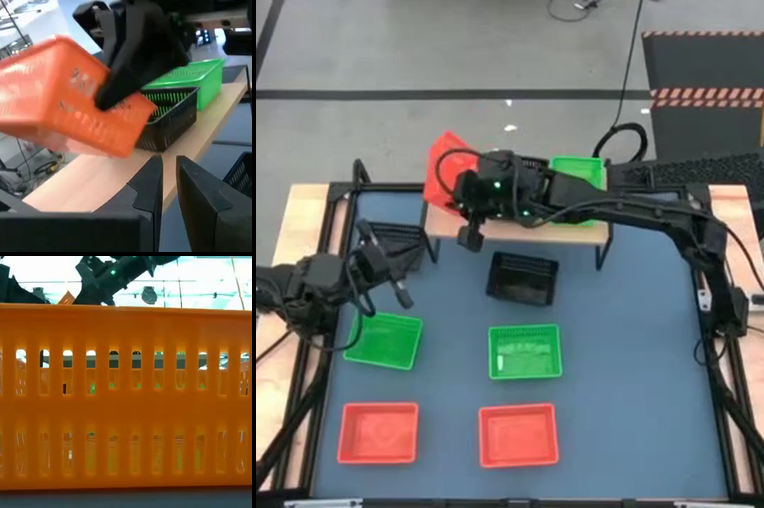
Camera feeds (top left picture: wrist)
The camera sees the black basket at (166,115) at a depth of 28.5 centimetres.
